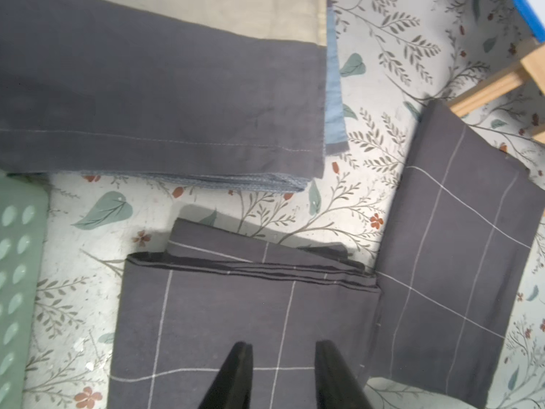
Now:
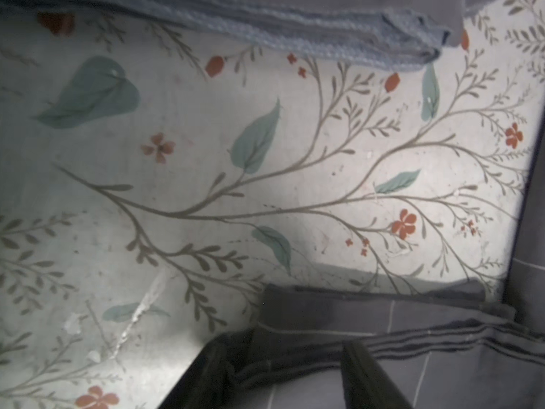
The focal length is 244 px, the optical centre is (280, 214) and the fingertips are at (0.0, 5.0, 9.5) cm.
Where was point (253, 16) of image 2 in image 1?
[196, 177]
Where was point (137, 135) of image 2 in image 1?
[130, 231]
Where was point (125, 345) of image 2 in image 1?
[110, 359]
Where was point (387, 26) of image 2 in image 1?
[271, 177]
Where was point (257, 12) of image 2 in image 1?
[198, 176]
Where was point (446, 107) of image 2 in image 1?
[326, 206]
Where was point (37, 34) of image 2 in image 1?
[80, 182]
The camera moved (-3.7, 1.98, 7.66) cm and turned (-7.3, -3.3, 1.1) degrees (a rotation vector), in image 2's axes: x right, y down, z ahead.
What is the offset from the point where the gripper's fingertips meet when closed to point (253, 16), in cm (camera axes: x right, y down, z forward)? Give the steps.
Same point in image 1: (196, 177)
Lens distortion: small
Corrected for the turn = (196, 177) rotated by (7.3, 3.3, -1.1) degrees = (208, 147)
Parallax in y = 147 − 16 = 131 px
Pixels from centre = 147 − 214 = -67 px
Depth = (focal length × move down − pixels from centre × move ahead) ÷ parallax = (244 × 1.98 − (-67) × 7.66) ÷ 131 = (483.12 − (-513.22)) ÷ 131 = 996.34 ÷ 131 = 7.6 cm
Right of the camera ≈ -0.8 cm
Down from the camera ≈ -5.8 cm
Offset = (right, down, depth) − fingertips = (-0.8, -5.8, 7.6) − (0.0, 5.0, 9.5) = (-0.8, -10.8, -1.9) cm
Between the fingers? no
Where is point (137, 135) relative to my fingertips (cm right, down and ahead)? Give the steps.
Same point in image 1: (130, 231)
Lens distortion: small
Corrected for the turn = (130, 231) rotated by (7.3, 3.3, -1.1) degrees = (149, 202)
Parallax in y = 202 − 135 = 67 px
Pixels from centre = 202 − 214 = -12 px
Depth = (focal length × move down − pixels from centre × move ahead) ÷ parallax = (244 × 1.98 − (-12) × 7.66) ÷ 67 = (483.12 − (-91.92)) ÷ 67 = 575.04 ÷ 67 = 8.6 cm
Right of the camera ≈ -5.0 cm
Down from the camera ≈ -2.6 cm
Offset = (right, down, depth) − fingertips = (-5.0, -2.6, 8.6) − (0.0, 5.0, 9.5) = (-5.0, -7.6, -0.9) cm
Between the fingers? no
